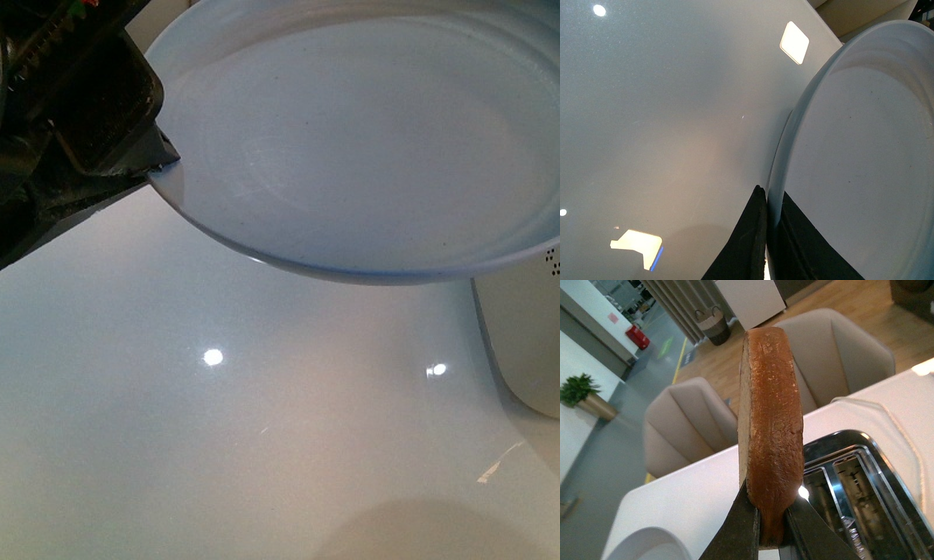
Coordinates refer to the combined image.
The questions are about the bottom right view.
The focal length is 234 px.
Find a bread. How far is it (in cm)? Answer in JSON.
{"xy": [772, 426], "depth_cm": 7.7}
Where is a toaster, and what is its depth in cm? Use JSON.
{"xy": [858, 484], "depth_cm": 39.4}
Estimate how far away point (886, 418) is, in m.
0.56
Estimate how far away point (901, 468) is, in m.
0.48
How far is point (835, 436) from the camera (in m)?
0.38
